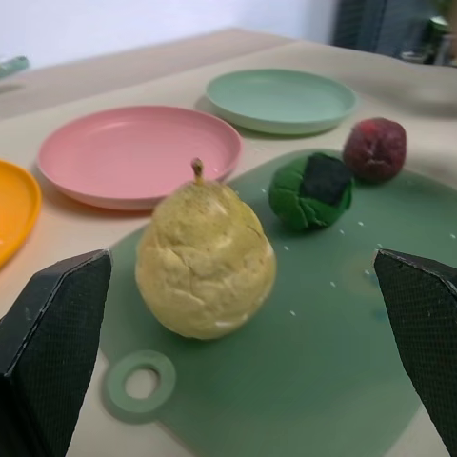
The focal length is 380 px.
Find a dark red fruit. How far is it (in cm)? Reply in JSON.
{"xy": [374, 154], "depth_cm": 31.0}
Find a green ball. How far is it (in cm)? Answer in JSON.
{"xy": [310, 189], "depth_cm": 25.2}
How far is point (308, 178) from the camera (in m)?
0.255
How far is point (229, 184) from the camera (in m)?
0.337
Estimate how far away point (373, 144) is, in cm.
31.0
